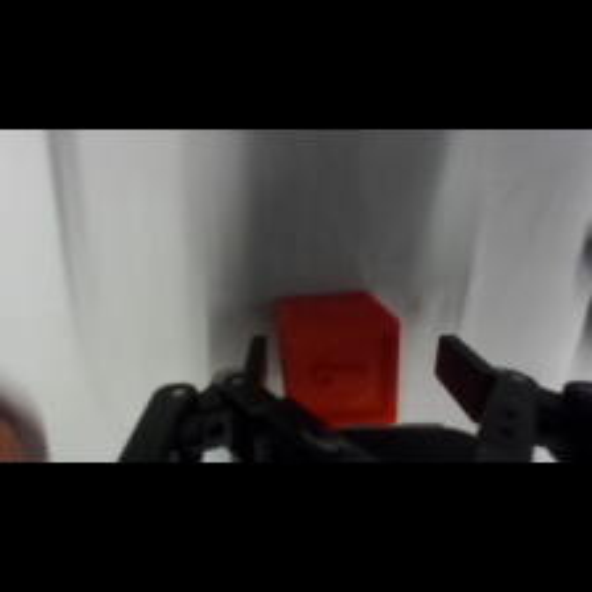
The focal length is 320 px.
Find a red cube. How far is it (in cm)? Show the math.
Location: (339, 352)
Endpoints: (284, 360), (397, 360)
Size in the image = 397 - 284 = 113 px
True size ≈ 5.4 cm
Depth = focal length × true size / size in the image = 320 × 5.4 / 113 = 15.3 cm
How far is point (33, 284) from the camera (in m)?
0.18
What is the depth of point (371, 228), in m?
0.18
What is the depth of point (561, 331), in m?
0.21
